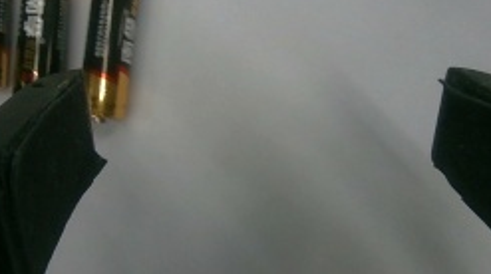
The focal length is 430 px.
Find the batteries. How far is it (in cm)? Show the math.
Position in the image: (46, 12)
Opposite edges: (23, 13), (68, 15)
Size in pixels = √((68 − 23)² + (15 − 13)²) = 45 px
Real size ≈ 1.3 cm
Distance = focal length × real size / size in pixels = 430 × 1.3 / 45 = 12.4 cm
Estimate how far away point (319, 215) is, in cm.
12.7
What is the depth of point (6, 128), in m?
0.072
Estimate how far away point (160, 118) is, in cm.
13.6
